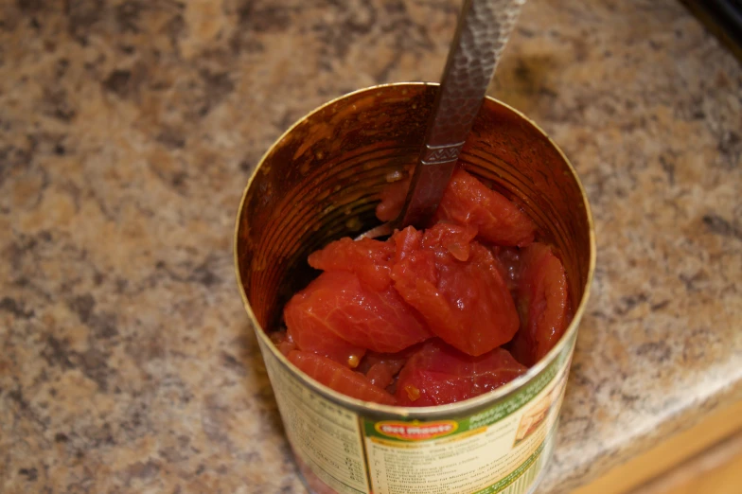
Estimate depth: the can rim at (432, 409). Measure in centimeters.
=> 22.5
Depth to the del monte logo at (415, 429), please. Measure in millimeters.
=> 232
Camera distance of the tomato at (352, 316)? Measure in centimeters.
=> 27.4
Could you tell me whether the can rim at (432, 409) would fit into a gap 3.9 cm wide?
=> No.
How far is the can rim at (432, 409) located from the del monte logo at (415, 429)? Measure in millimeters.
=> 9
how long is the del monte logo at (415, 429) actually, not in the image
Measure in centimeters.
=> 1.6
